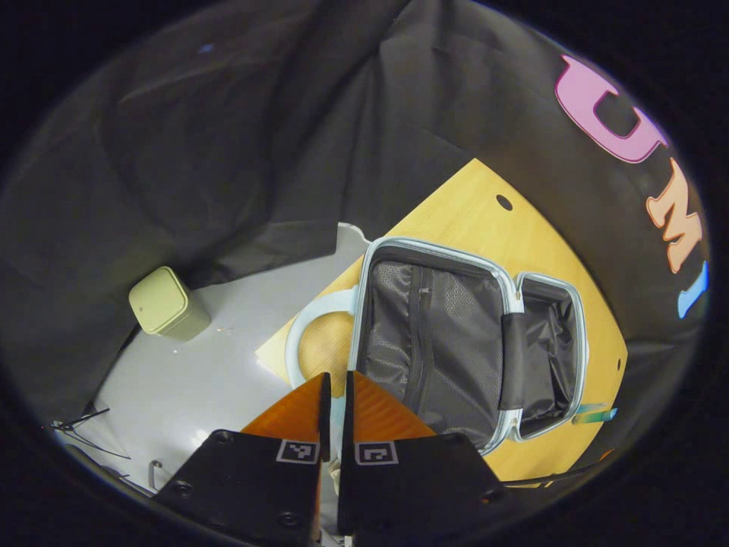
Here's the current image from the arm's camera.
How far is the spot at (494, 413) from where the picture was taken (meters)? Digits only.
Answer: 0.230
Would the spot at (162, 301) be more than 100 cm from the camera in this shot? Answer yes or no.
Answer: no
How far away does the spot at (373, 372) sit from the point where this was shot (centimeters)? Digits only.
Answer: 23.1
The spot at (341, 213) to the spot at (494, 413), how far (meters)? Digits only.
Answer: 0.978
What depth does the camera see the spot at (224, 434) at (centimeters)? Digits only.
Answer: 5.7
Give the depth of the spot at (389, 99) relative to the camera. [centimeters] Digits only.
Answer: 53.9
